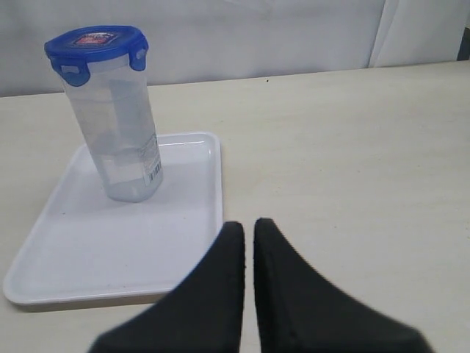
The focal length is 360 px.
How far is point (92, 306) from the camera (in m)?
0.313
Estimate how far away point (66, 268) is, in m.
0.347
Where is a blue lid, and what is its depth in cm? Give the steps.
Pixel: (78, 47)
Edges: (51, 64), (146, 40)
Size in pixels = sqrt((146 - 51)^2 + (64 - 40)^2) = 98 px
True size: about 8.3 cm
Distance from the camera = focal length * true size / size in pixels = 360 * 8.3 / 98 = 30.5 cm
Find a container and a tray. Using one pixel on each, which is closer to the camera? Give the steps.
Container: at (98, 60), depth: about 30.5 cm
Tray: at (93, 246), depth: about 36.7 cm
Compare the depths: 30.5 < 36.7
Closer: container
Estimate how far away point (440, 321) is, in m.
0.286
